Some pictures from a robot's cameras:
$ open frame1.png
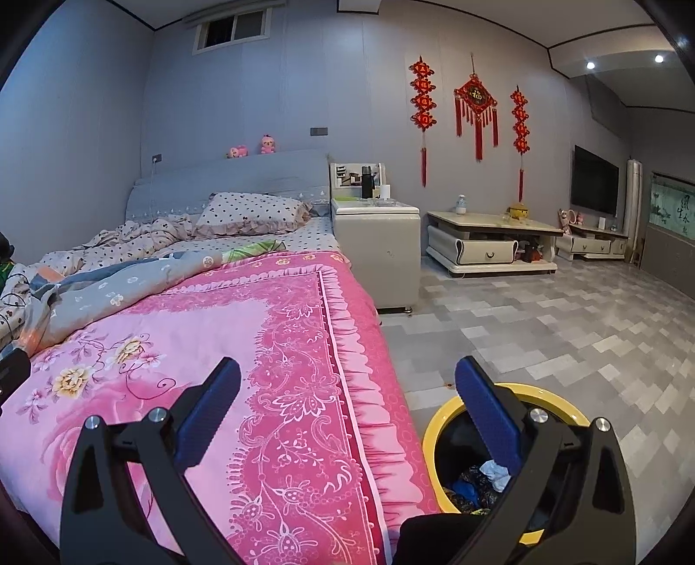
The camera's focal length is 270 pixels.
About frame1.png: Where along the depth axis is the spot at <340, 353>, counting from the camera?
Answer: Seen from the camera, the spot at <340, 353> lies at a depth of 0.38 m.
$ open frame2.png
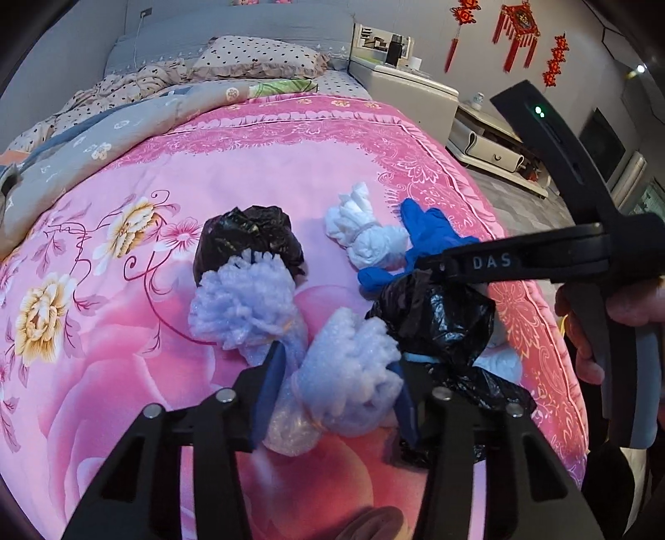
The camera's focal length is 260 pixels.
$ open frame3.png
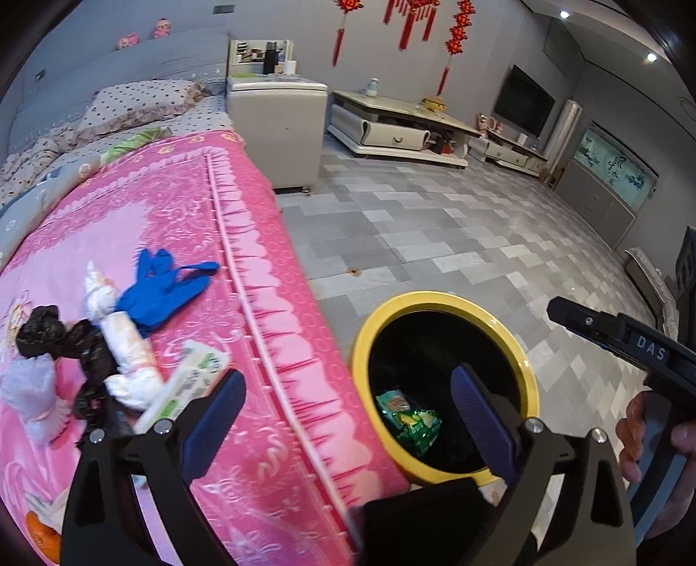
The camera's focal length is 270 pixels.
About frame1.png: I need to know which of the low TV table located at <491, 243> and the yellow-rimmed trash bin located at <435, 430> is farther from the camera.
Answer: Of the low TV table located at <491, 243> and the yellow-rimmed trash bin located at <435, 430>, the one with the larger depth is the low TV table.
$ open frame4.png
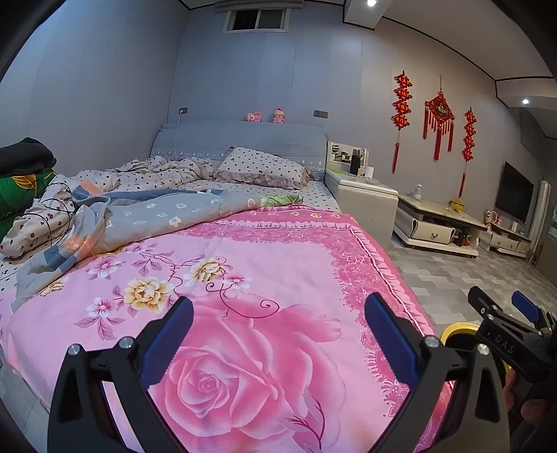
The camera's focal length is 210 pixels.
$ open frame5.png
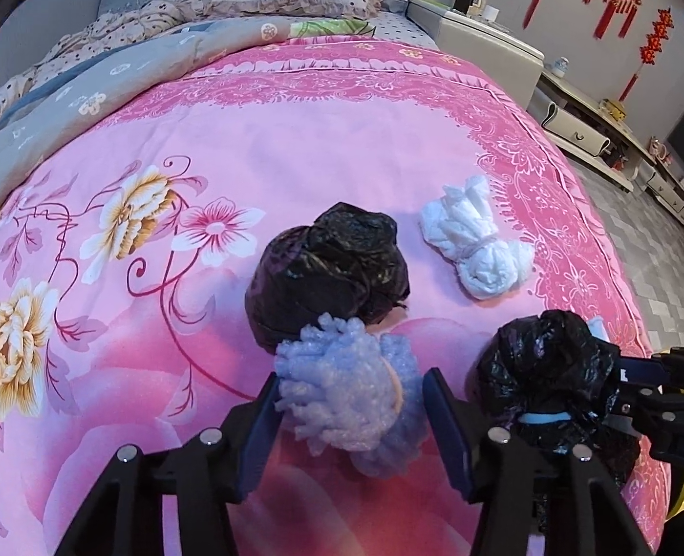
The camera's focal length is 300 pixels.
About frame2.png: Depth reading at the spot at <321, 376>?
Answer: From the lens, the spot at <321, 376> is about 0.10 m away.
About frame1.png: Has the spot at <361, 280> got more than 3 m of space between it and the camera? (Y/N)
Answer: N
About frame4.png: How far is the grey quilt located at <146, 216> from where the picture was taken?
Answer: The distance from the camera to the grey quilt located at <146, 216> is 0.67 m.
